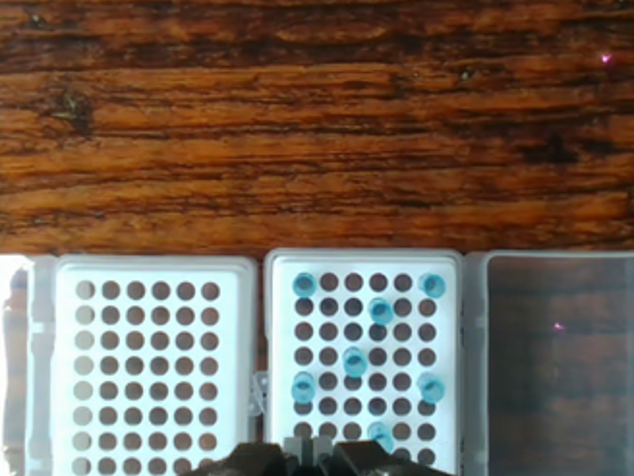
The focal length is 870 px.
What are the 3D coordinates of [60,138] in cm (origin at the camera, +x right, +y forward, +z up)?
(-12.4, 42.2, 4.8)

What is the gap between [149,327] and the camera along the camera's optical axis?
0.368 metres

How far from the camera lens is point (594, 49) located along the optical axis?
42.2 cm

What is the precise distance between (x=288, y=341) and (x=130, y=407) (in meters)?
0.073

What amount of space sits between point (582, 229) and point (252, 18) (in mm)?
190

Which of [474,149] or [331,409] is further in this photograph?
[474,149]

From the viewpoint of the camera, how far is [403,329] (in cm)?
36.9

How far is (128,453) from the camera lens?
0.369 m

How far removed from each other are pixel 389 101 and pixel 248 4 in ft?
0.272

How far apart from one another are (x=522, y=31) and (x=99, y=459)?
0.276 m

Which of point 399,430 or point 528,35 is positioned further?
point 528,35

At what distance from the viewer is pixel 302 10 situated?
1.380ft

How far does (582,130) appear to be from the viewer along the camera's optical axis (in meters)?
0.423

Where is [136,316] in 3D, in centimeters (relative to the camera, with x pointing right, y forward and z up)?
(-7.7, 37.3, -3.3)

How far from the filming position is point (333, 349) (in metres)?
0.370

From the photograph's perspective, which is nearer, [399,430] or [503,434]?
[399,430]

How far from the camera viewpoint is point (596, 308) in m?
0.424

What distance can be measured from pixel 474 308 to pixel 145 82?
190mm

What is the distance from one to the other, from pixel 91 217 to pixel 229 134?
3.05 inches

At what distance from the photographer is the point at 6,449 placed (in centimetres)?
42.2

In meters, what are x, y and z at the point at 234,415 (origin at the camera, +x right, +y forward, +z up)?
(-0.035, 0.372, -0.075)
